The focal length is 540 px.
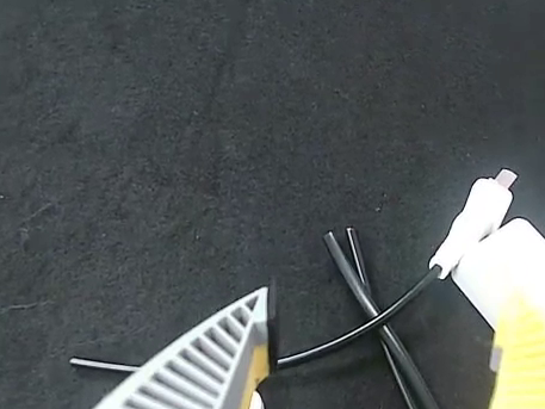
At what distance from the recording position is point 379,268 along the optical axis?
19.8cm

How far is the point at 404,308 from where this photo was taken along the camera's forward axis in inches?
7.49

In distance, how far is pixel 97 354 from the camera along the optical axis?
0.182m

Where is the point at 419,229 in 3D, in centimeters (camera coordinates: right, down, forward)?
(5.7, 1.0, 20.7)

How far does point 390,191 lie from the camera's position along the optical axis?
215mm

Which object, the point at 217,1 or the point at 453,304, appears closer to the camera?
the point at 453,304

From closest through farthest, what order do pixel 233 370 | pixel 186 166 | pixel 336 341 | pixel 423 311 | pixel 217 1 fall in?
pixel 233 370 < pixel 336 341 < pixel 423 311 < pixel 186 166 < pixel 217 1

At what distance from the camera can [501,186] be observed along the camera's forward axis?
19.4 centimetres

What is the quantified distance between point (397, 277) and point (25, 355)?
0.422ft

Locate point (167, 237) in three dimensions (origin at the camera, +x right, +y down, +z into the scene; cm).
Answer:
(-3.9, 1.2, 20.3)

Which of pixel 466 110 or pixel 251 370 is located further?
pixel 466 110

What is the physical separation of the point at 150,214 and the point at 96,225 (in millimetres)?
20

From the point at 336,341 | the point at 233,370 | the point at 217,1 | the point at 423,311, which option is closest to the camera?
the point at 233,370

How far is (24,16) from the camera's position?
0.256 meters

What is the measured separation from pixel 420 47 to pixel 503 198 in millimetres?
98

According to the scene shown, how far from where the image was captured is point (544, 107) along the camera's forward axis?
23.9 centimetres

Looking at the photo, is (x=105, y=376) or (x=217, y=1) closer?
(x=105, y=376)

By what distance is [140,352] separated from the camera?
182 millimetres

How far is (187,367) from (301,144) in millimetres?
140

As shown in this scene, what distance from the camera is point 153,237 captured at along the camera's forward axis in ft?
0.665

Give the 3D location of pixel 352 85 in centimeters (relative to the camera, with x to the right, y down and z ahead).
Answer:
(3.6, -5.4, 24.2)

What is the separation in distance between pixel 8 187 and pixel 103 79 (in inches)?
2.40
